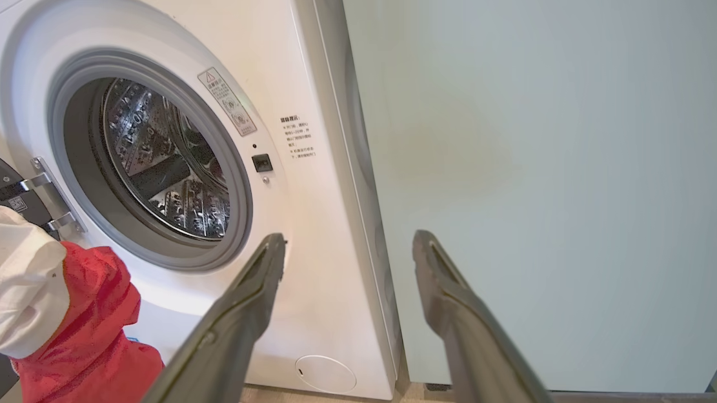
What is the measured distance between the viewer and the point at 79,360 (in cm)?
25.1

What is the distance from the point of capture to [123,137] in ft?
1.887

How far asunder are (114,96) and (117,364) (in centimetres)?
41.5

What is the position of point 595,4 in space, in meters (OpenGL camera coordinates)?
(0.186, 0.154, -0.239)

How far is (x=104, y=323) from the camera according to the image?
26.8 cm

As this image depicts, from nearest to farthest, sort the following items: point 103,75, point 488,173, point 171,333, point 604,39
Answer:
point 604,39
point 488,173
point 103,75
point 171,333

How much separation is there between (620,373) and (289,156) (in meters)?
0.516

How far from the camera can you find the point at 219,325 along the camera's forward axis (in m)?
0.068

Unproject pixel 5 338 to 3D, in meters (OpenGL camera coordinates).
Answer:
(-0.258, -0.101, -0.209)

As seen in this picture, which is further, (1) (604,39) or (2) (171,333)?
(2) (171,333)

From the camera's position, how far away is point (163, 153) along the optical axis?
0.664 meters

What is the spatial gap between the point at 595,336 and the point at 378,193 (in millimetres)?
330

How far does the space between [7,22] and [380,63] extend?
1.519ft

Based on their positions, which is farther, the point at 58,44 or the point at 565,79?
the point at 58,44

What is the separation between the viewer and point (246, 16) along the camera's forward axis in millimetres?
281

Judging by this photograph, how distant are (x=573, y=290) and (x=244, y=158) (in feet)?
1.372

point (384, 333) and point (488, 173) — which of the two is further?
point (384, 333)

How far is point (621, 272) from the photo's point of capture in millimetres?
349

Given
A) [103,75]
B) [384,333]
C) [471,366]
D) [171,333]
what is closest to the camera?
[471,366]

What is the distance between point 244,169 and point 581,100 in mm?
361

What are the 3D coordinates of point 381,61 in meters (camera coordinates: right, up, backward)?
(0.021, 0.129, -0.285)

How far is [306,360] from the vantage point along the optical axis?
0.531 meters

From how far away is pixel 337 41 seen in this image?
287 millimetres
